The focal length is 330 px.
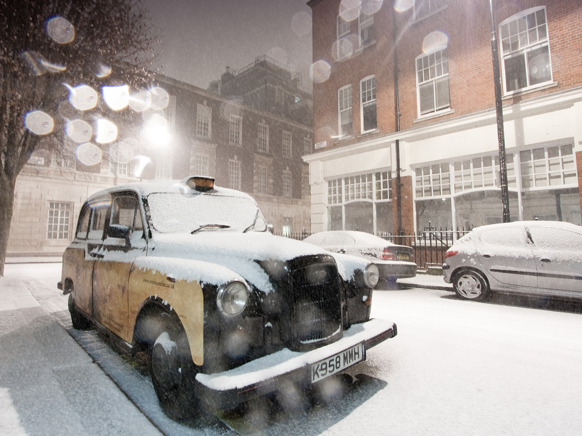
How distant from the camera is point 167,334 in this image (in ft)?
8.03

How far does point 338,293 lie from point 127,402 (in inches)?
75.5

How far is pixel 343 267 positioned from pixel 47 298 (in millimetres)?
6956

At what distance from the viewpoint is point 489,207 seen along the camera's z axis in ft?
41.7

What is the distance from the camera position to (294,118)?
37.6 m

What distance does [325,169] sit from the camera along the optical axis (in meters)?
16.1

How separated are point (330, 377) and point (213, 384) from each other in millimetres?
1106

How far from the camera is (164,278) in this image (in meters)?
2.51

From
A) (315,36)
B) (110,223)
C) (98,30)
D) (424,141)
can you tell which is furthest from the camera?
(315,36)

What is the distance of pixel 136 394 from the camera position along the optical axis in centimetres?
272

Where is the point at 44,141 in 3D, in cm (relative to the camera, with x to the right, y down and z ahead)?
(-909, -282, 1165)

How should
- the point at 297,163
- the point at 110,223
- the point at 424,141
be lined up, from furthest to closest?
the point at 297,163 → the point at 424,141 → the point at 110,223

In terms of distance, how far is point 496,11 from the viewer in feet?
38.9

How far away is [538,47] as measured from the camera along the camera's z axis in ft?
36.9

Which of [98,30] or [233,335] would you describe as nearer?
[233,335]

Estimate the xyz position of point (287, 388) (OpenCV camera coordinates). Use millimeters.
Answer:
(-28, 1108, 2164)

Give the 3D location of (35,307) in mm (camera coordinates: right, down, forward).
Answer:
(-4796, 1684, 5918)

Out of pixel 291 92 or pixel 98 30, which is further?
pixel 291 92

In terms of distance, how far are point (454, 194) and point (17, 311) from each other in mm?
12835

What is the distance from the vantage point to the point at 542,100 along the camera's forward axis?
10.7 metres

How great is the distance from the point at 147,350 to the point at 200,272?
1.09 metres

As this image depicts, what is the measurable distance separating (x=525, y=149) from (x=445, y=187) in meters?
2.57

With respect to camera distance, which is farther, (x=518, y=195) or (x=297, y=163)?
(x=297, y=163)
